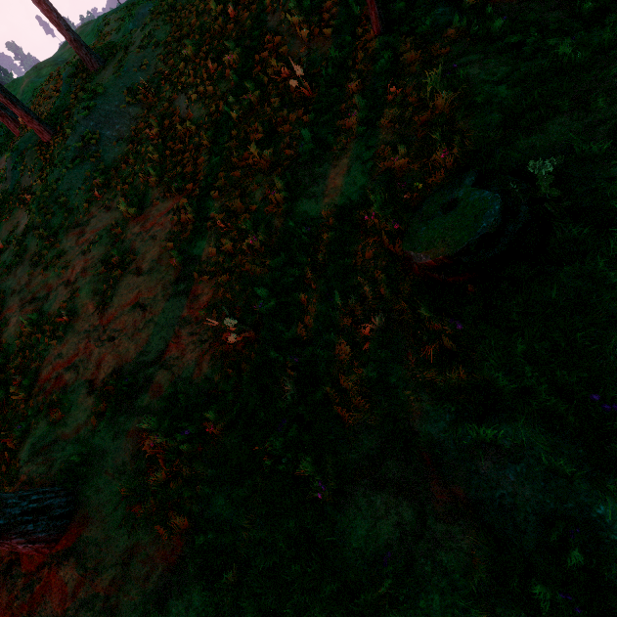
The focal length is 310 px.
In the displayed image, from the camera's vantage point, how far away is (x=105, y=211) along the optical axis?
10.8 meters

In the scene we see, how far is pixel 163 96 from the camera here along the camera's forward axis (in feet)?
39.0

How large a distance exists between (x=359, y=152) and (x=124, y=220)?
8118mm

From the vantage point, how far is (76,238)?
10623 mm

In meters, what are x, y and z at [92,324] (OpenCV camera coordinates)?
(-5.54, 0.40, 8.05)

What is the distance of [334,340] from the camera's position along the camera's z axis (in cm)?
450

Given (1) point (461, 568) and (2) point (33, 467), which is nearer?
(1) point (461, 568)

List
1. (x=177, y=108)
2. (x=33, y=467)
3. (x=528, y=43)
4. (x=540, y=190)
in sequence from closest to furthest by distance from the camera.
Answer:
(x=540, y=190), (x=528, y=43), (x=33, y=467), (x=177, y=108)

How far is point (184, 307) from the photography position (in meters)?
6.86

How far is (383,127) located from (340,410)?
4.69 metres

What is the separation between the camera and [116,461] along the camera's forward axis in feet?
17.9

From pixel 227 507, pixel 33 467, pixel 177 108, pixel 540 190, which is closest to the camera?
pixel 540 190

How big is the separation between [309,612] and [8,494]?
15.4 feet

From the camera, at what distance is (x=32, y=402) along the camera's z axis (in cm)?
756

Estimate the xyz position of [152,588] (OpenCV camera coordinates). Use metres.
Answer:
(-2.03, 3.64, 4.08)

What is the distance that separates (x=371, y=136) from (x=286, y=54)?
4.73 m

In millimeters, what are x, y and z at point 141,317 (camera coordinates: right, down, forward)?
(-3889, 203, 7306)

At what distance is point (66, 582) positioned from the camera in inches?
175

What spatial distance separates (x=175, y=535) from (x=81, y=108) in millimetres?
15850

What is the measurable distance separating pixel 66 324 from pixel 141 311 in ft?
9.01

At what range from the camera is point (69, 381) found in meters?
7.28

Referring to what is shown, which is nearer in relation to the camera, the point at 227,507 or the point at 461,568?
the point at 461,568

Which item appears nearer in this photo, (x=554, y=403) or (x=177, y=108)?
(x=554, y=403)
